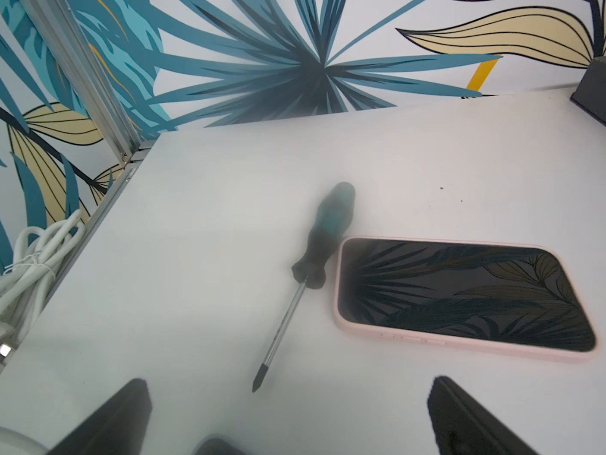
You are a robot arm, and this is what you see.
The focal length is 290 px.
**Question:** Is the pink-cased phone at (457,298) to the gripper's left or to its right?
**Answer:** right

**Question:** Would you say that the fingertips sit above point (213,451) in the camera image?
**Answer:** yes

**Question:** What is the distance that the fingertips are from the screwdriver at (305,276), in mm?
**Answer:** 122 mm

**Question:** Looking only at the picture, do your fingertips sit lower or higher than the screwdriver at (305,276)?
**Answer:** lower

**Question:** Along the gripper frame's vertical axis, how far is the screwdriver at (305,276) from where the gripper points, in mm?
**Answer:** 42 mm down

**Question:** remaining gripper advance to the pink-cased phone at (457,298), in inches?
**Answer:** 3.5 in

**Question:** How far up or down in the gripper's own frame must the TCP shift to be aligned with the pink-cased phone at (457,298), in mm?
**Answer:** 39 mm down

